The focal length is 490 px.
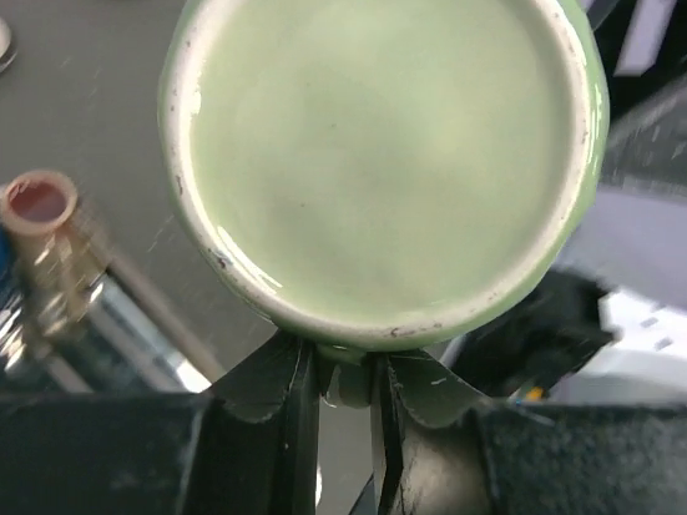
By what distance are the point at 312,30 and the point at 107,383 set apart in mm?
348

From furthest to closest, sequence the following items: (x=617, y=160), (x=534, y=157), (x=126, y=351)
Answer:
1. (x=126, y=351)
2. (x=617, y=160)
3. (x=534, y=157)

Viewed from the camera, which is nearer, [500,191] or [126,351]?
[500,191]

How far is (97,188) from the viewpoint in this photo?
42.5 centimetres

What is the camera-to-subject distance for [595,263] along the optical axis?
70.6 centimetres

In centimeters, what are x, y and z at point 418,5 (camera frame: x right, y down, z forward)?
(1.2, -4.1, 7.8)

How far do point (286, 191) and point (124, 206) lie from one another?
1.275 feet

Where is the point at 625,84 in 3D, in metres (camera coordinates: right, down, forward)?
(0.142, -0.087, 0.242)

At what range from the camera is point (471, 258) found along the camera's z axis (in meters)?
0.087

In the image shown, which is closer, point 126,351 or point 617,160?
point 617,160

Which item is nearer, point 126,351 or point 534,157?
point 534,157

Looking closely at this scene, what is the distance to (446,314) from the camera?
9.0 centimetres

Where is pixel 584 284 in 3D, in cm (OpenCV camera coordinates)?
(20.9, 2.4, 42.2)

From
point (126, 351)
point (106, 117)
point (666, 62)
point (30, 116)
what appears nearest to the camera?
point (666, 62)

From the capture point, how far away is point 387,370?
90mm

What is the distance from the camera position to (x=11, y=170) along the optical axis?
1.307ft

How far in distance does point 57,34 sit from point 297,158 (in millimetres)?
532

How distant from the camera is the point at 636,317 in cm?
40.5

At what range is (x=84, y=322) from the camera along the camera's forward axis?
1.208 feet

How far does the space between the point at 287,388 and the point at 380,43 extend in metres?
0.059

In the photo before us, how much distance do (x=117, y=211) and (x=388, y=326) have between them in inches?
15.53

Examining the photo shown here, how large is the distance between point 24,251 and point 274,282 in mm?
291

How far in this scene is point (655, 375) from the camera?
403 mm
